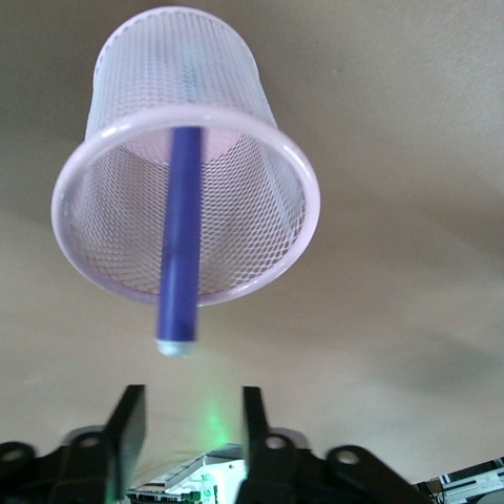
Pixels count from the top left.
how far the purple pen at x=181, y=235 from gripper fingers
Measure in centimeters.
7.3 cm.
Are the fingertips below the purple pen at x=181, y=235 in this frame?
Yes.
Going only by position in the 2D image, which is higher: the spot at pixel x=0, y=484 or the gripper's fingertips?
The gripper's fingertips.
